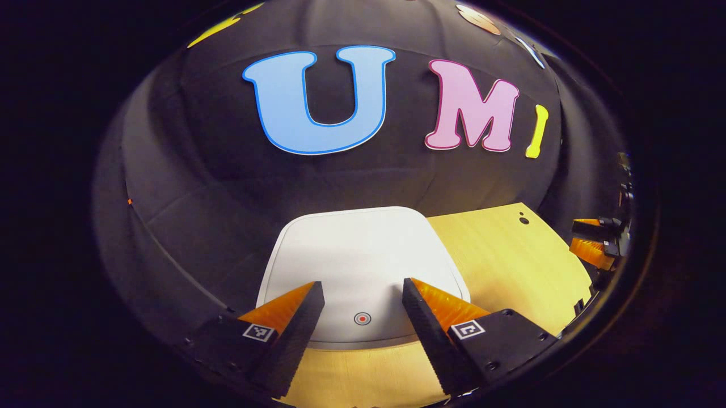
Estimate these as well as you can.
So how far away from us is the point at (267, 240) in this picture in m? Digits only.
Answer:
0.642
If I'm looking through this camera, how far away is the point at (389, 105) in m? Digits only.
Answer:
0.374
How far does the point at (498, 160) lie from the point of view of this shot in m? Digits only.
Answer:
0.508
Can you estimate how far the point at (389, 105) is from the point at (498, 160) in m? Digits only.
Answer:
0.457
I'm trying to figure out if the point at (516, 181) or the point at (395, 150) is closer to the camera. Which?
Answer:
point at (395, 150)
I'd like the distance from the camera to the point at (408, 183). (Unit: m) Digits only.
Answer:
0.554
